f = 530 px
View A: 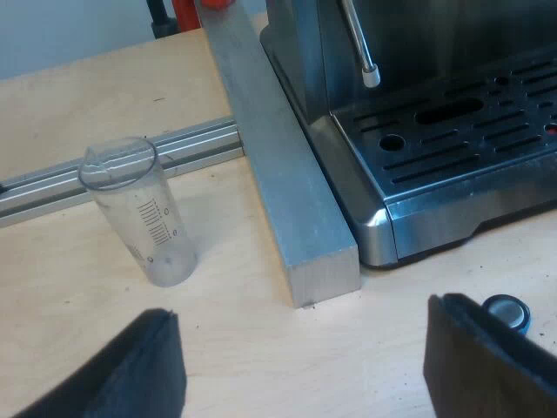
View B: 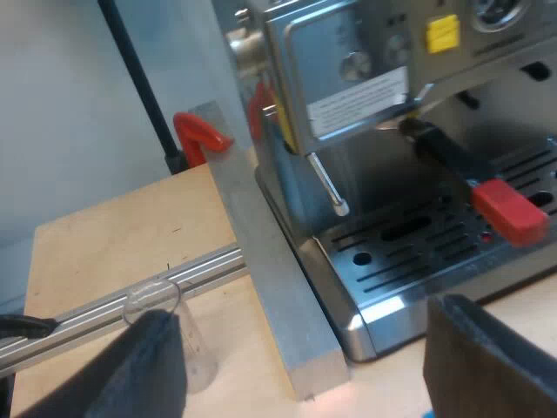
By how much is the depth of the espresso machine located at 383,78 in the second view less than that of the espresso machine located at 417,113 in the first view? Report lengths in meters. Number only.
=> 0.080
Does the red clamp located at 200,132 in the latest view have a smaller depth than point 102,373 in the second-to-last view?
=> No.
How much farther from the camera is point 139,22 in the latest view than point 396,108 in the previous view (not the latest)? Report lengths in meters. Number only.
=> 0.765
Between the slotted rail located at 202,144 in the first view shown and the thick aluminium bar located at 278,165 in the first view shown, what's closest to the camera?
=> thick aluminium bar
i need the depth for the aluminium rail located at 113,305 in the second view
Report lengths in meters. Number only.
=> 0.606
